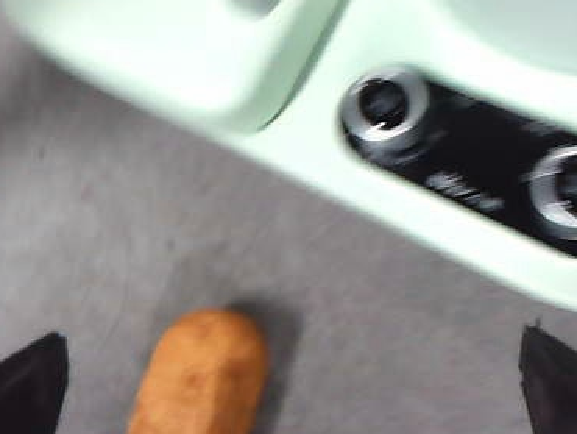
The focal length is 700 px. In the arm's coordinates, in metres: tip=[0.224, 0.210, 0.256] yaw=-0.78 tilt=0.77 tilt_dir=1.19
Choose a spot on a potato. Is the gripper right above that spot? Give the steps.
Potato: pixel (206, 375)
Going straight down, the gripper lands at: (465, 401)
Error right in the image ≈ -0.108 m
Error up in the image ≈ 0.008 m
Image right, in the arm's axes = (cos(yaw), sin(yaw)) = (cos(-0.78), sin(-0.78)) = (0.711, -0.703)
Image up, in the arm's axes = (-sin(yaw), cos(yaw)) = (0.703, 0.711)
Move = error right * image right + error up * image up = -0.108 * (0.711, -0.703) + 0.008 * (0.703, 0.711) = (-0.071, 0.082) m
Goal = tip + move = (0.224, 0.210) + (-0.071, 0.082) = (0.153, 0.292) m
Length of the move = sqrt((-0.071)^2 + 0.082^2) = 0.108 m
Lined up (within 0.02 m)? 0.108 >= 0.02, so no
